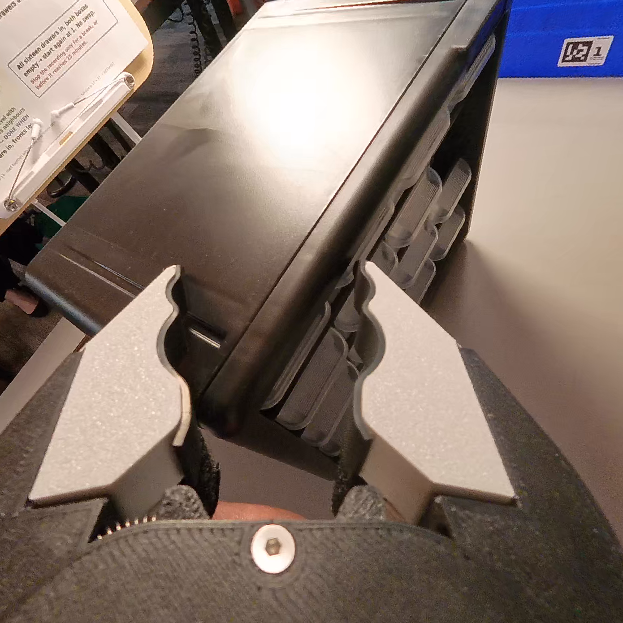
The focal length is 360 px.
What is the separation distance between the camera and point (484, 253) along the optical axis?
0.362 meters

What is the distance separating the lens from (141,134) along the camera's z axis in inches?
91.32

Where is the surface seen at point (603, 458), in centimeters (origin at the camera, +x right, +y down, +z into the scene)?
(19.4, 9.9, 27.1)

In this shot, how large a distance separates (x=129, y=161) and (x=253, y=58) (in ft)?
0.327

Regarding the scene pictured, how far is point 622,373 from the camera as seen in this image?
0.958 ft

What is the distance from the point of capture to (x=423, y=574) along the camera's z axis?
0.050m

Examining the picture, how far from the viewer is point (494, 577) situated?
0.052m

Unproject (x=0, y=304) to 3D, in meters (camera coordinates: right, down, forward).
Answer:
(-1.811, -0.047, 1.901)

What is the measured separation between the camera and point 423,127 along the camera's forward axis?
16.5cm

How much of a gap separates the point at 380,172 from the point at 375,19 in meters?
0.117

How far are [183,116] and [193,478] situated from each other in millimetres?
207

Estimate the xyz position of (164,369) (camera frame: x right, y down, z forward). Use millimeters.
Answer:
(-35, 13, 82)

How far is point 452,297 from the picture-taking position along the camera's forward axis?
0.350 meters

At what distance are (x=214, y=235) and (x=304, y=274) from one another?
49 millimetres

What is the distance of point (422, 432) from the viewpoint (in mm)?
74

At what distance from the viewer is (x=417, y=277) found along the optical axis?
296mm
